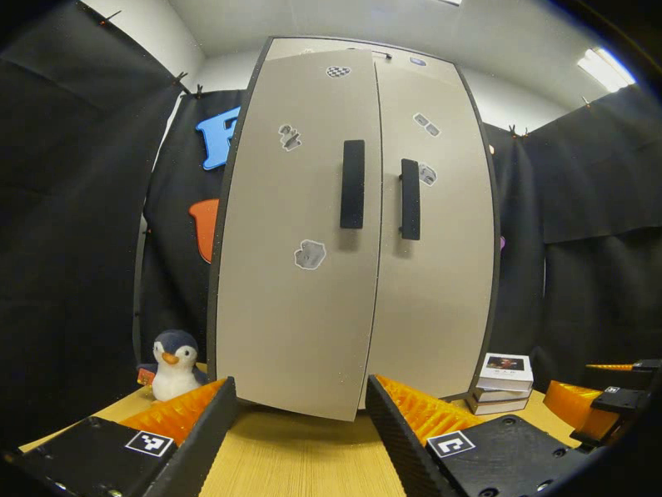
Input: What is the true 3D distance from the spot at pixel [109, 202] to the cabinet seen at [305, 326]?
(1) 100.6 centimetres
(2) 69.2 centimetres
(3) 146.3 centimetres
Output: 1
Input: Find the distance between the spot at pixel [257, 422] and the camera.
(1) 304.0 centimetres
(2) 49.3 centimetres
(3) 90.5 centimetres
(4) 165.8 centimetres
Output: 2
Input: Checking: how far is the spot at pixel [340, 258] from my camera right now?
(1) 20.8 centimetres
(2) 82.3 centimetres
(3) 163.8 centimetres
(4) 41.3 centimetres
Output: 4
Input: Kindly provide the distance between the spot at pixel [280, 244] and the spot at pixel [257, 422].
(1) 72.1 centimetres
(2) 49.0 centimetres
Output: 2
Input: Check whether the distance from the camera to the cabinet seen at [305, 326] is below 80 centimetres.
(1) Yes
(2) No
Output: 1
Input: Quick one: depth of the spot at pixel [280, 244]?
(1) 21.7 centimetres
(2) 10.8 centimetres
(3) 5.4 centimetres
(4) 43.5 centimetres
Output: 4
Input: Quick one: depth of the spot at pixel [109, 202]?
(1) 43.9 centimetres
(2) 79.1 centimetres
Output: 2
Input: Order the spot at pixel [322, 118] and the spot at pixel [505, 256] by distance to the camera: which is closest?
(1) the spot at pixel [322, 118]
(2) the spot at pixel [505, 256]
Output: 1
